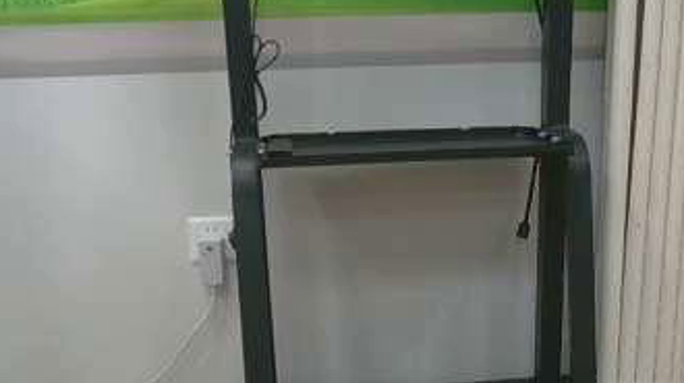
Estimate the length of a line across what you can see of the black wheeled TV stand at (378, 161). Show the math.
True span ~ 55.1 cm
Edges: (231, 164), (588, 157)
Span in the image = sqrt((588 - 231)**2 + (164 - 157)**2) = 357 px
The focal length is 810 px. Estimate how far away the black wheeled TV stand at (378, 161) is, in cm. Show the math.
Depth = focal length * true span / span in the image = 810 * 55.1 / 357 = 125.0 cm
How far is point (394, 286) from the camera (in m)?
1.563
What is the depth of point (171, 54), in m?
1.388
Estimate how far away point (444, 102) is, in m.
1.466
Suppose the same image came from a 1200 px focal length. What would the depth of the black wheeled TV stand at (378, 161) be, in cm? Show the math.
Depth = focal length * true span / span in the image = 1200 * 55.1 / 357 = 185.2 cm
